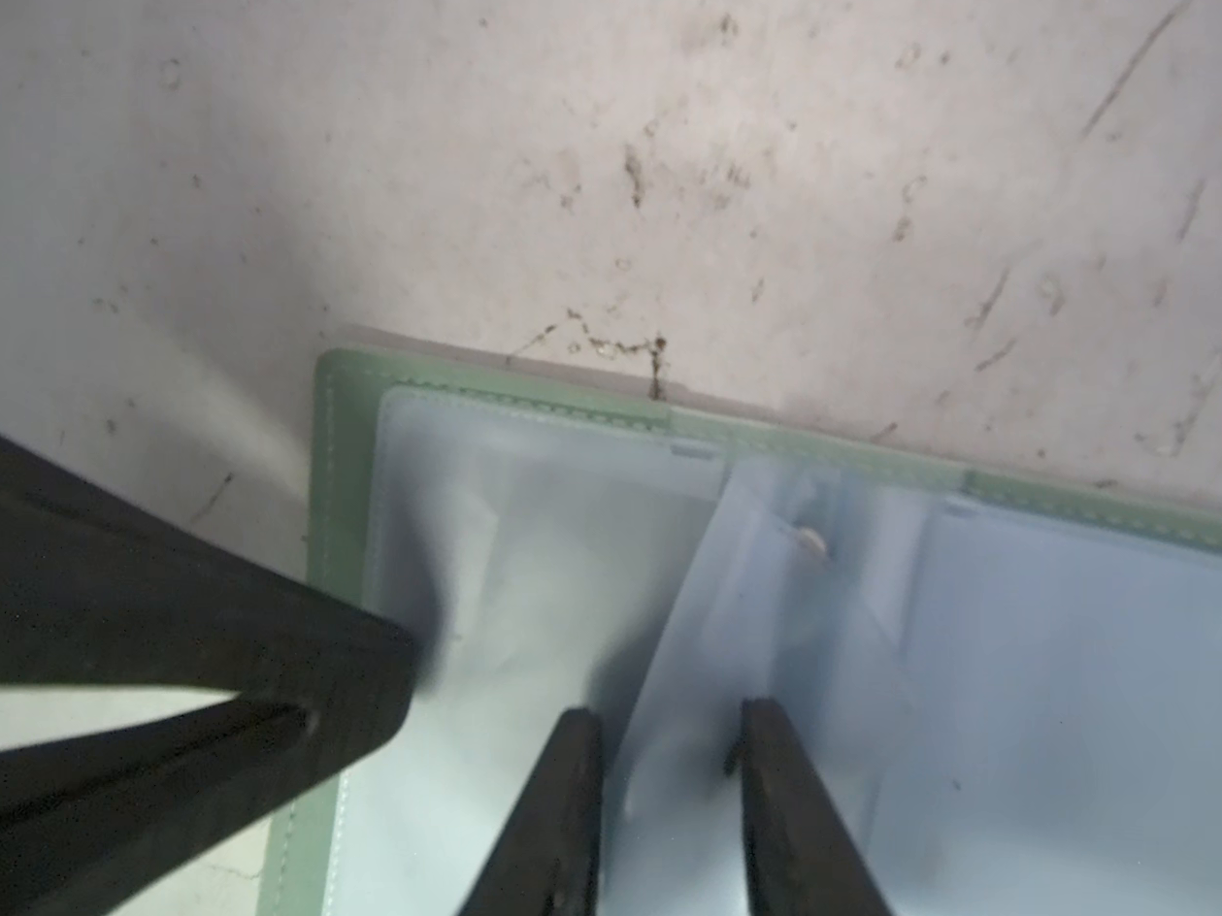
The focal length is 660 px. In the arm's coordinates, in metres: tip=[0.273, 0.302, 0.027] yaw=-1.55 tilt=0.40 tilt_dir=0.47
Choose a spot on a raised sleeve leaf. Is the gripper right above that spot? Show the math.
Raised sleeve leaf: pixel (685, 608)
Spot straight below the gripper: (675, 721)
Error right in the image ≈ 0.001 m
Error up in the image ≈ 0.016 m
Image right, in the arm's axes = (cos(yaw), sin(yaw)) = (cos(-1.55), sin(-1.55)) = (0.021, -1.000)
Image up, in the arm's axes = (-sin(yaw), cos(yaw)) = (1.000, 0.021)
Move = error right × image right + error up × image up = 0.001 × (0.021, -1.000) + 0.016 × (1.000, 0.021) = (0.016, -0.001) m
Goal = tip + move = (0.273, 0.302) + (0.016, -0.001) = (0.289, 0.301) m
Length of the move = √(0.016² + (-0.001)²) = 0.016 m
Lined up (within 0.02 m)? 0.016 < 0.02, so yes
